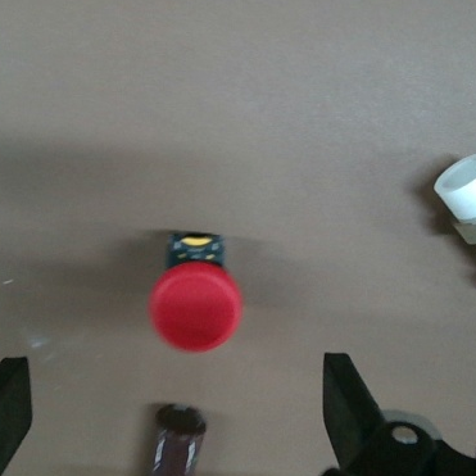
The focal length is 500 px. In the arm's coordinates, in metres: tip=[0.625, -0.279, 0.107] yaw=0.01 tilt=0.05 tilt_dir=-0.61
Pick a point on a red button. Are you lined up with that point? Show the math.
Red button: at (196, 304)
Going straight down, the gripper lands at: (181, 317)
Error right in the picture ~ 0.007 m
Error up in the picture ~ 0.005 m
Picture right, in the arm's axes = (cos(yaw), sin(yaw)) = (cos(0.01), sin(0.01)) = (1.000, 0.010)
Picture up, in the arm's axes = (-sin(yaw), cos(yaw)) = (-0.010, 1.000)
Move = error right * picture right + error up * picture up = 0.007 * (1.000, 0.010) + 0.005 * (-0.010, 1.000) = (0.007, 0.005) m
Goal = tip + move = (0.625, -0.279) + (0.007, 0.005) = (0.632, -0.274) m
Length of the move = sqrt(0.007**2 + 0.005**2) = 0.009 m
Lined up (within 0.02 m)? 0.009 < 0.02, so yes
